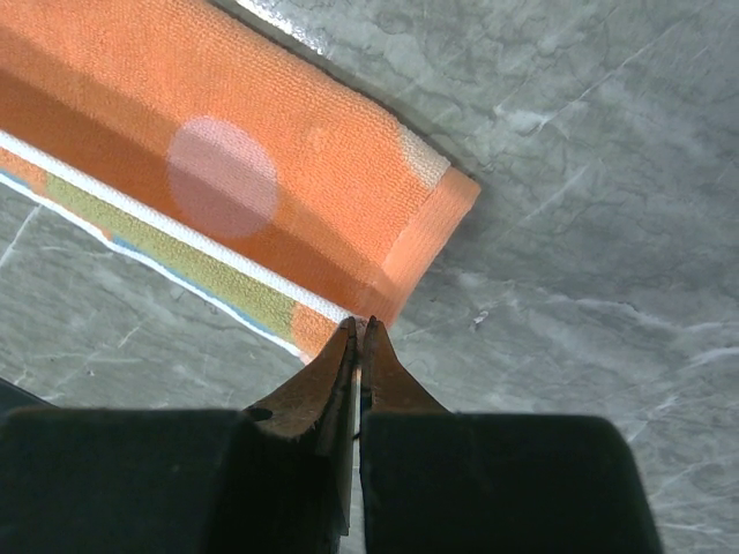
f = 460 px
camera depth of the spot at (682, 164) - 0.139 m.
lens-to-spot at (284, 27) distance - 0.144 m.
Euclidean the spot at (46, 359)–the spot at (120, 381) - 0.056 m.
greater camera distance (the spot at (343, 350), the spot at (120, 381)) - The spot at (120, 381).
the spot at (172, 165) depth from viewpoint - 0.170 m.
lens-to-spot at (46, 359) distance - 0.302 m.
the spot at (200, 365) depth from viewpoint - 0.263 m.
